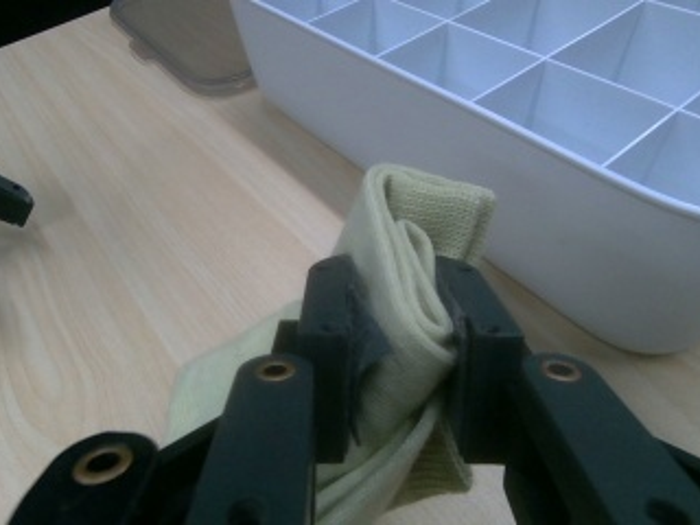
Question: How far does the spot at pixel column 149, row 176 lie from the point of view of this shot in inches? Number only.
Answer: 11.4

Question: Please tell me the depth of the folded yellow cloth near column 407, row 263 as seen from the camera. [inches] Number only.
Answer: 3.6

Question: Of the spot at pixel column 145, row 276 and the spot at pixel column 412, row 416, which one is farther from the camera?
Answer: spot at pixel column 145, row 276

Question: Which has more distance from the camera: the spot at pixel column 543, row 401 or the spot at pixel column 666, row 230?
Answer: spot at pixel column 666, row 230

